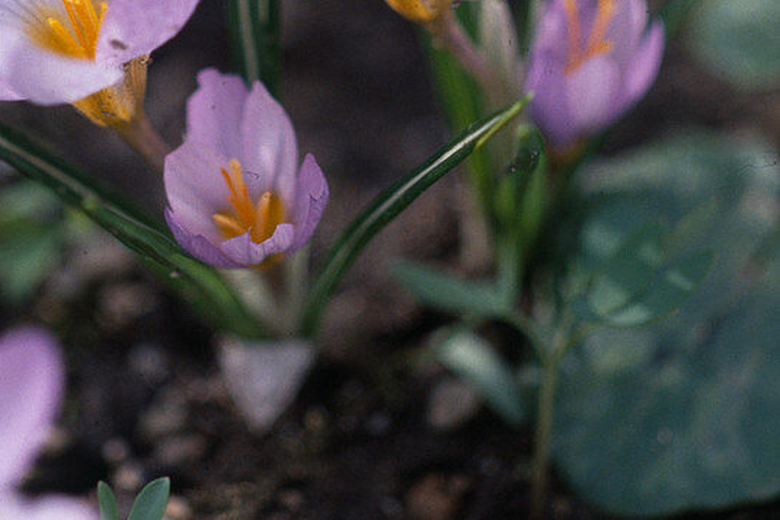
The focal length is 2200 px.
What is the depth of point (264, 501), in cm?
30.8
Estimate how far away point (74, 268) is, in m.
0.34
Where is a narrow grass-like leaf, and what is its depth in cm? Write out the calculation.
Position in the image: (393, 210)
Opposite edges: (300, 327), (524, 98)
Size in the image = √((524 - 300)² + (327 - 98)²) = 320 px
Physical size ≈ 4.1 cm
Depth = focal length × physical size / size in the image = 2200 × 4.1 / 320 = 28.2 cm
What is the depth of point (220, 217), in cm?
26.8
